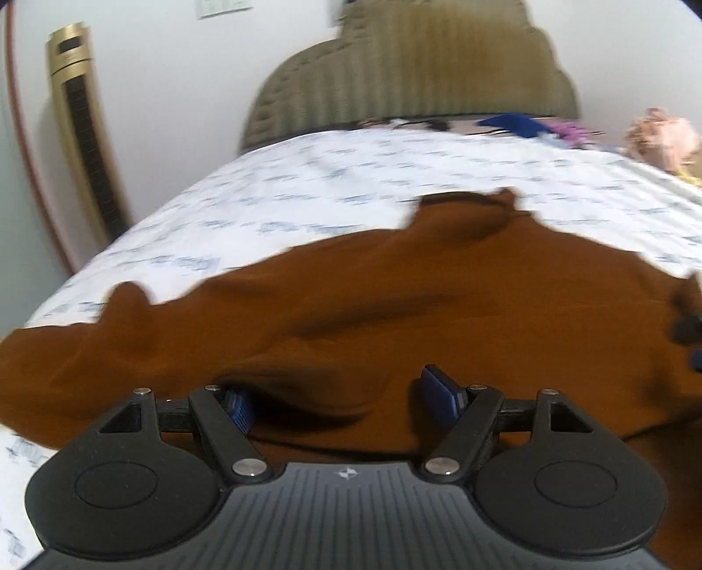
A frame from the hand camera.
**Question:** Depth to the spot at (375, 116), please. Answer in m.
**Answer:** Approximately 1.082 m.

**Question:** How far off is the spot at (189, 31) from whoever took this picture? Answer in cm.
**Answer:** Approximately 68.9 cm.

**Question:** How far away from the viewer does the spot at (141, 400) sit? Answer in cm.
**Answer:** Approximately 8.1 cm.

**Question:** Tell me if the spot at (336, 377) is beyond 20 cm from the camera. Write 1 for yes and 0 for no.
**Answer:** 0

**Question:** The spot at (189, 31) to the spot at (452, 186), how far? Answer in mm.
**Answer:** Approximately 975 mm.

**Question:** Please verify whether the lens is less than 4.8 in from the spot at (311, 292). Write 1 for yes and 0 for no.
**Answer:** 0

